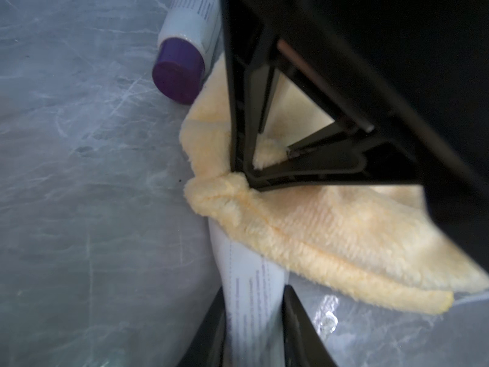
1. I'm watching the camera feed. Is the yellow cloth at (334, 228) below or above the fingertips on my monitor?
above
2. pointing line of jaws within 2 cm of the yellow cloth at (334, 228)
nope
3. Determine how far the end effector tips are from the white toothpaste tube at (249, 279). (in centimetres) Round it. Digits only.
2
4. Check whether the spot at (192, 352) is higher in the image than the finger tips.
nope
